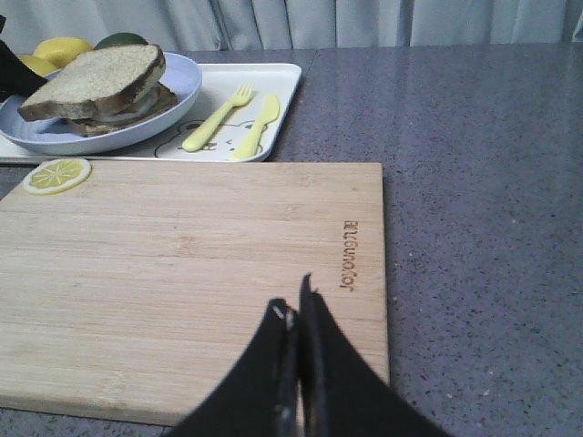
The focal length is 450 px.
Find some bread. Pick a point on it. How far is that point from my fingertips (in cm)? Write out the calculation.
Where the fingertips would meet: pixel (300, 331), depth ≈ 11.7 cm
Bread: pixel (96, 76), depth ≈ 49.3 cm
Ahead = object depth − fingertip depth = 49.3 − 11.7 = 37.6 cm
Right of the fingertips ≈ -21.3 cm
Down from the fingertips ≈ -17.5 cm
Straight-line distance = √(ahead² + right² + down²) = √(37.6² + (-21.3)² + (-17.5)²) = 46.6 cm
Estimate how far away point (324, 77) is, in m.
0.615
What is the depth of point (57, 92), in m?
0.478
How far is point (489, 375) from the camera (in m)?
0.246
